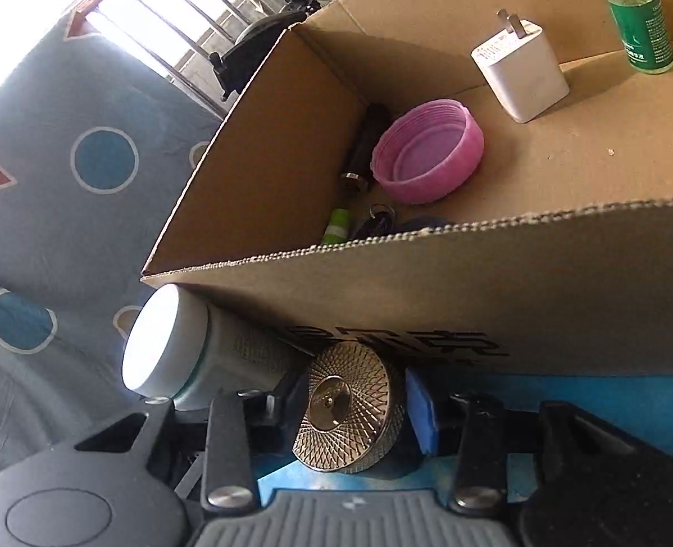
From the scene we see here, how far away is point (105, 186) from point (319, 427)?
126.6cm

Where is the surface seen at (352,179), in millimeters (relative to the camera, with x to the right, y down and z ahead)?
(11, -67, 296)

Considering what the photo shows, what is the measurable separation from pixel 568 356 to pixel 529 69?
166mm

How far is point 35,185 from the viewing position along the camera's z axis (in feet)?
3.260

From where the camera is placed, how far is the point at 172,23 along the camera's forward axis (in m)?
1.340

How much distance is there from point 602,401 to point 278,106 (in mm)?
260

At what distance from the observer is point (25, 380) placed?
3.077ft

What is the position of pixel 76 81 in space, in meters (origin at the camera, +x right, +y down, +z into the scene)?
(-0.848, -0.620, 1.067)

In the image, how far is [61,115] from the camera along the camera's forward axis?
1042 millimetres

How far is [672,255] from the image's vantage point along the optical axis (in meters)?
0.061

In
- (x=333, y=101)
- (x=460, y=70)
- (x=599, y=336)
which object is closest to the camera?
(x=599, y=336)

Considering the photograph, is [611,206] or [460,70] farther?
[460,70]

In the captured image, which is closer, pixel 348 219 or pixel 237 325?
pixel 237 325

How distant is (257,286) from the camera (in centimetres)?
15.0

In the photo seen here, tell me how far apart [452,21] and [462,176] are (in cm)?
11.5

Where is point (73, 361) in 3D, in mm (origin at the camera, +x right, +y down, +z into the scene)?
(-784, 258, 1054)

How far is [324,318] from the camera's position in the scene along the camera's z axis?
0.164 m

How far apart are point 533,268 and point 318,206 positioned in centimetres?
22.4

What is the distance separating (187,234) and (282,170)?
0.083m

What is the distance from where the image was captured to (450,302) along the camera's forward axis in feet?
0.379

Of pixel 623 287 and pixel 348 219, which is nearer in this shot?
pixel 623 287

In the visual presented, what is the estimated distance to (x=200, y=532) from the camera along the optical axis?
4.9 centimetres

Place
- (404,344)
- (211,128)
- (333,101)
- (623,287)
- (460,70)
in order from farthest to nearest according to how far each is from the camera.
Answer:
(211,128) → (333,101) → (460,70) → (404,344) → (623,287)
